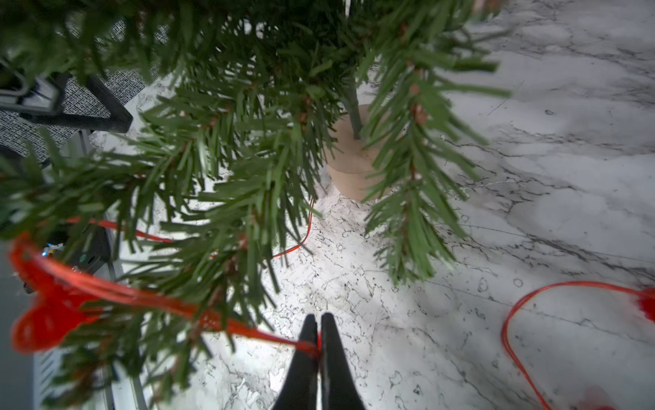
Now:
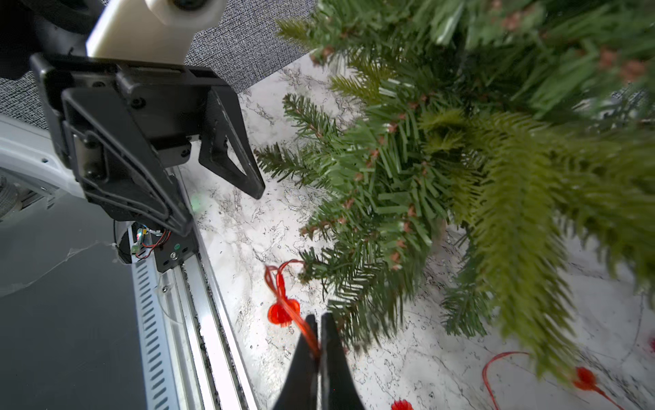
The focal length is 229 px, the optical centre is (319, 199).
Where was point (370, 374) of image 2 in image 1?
hidden
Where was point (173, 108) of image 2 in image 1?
out of view
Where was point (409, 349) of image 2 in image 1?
[377, 326]
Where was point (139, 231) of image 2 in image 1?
[44, 250]
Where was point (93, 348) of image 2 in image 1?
out of view
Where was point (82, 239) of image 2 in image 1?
out of view
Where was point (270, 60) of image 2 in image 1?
hidden
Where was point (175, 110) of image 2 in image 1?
out of view
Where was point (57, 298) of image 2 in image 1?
out of view
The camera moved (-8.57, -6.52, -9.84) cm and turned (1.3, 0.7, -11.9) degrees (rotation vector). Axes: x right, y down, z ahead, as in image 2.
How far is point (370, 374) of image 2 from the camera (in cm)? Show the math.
In image 1: hidden, so can't triangulate
Depth ≈ 27.1 cm
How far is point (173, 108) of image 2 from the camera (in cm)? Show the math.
In image 1: out of view, so can't triangulate
Depth ≈ 15.3 cm
